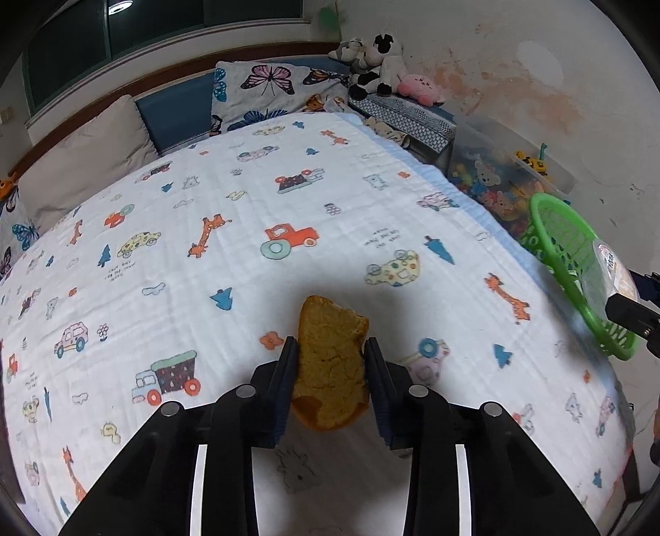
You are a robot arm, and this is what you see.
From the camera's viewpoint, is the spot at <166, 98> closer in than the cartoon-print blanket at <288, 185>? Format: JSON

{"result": false}

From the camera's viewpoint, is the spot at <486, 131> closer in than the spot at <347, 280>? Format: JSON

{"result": false}

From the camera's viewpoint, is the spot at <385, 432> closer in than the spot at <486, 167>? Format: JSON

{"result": true}

